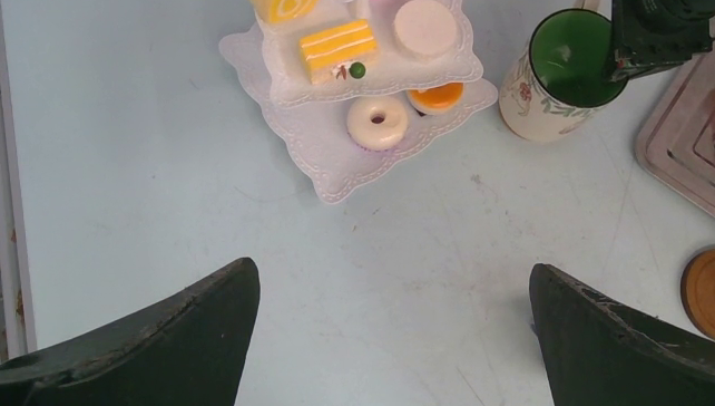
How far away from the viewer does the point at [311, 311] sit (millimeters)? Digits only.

517

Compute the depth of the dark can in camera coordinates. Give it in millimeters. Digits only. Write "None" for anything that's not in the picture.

None

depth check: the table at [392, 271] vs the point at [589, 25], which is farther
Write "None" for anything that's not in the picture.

table at [392, 271]

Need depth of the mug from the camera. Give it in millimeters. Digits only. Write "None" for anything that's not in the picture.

443

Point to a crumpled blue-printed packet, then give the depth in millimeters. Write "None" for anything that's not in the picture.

None

